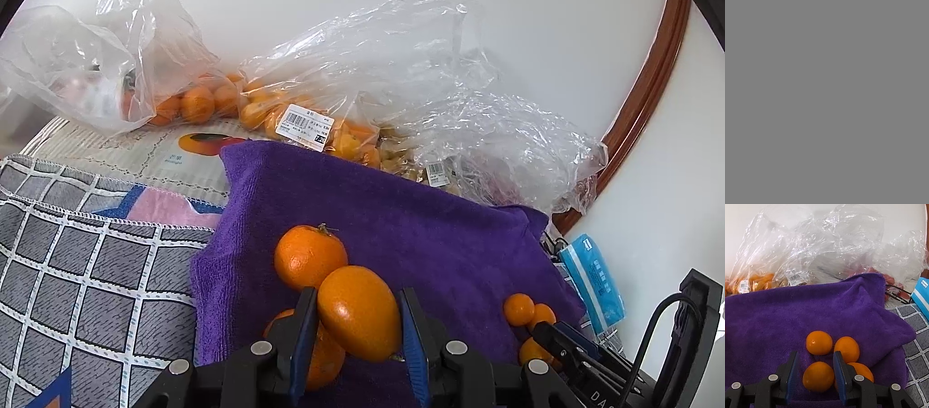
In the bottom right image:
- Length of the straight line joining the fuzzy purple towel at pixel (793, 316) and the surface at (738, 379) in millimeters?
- Roughly 140 mm.
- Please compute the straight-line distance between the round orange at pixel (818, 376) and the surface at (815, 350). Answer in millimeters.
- Roughly 40 mm.
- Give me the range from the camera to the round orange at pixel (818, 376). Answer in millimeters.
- Roughly 104 mm.
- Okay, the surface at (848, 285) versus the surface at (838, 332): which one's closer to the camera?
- The surface at (838, 332).
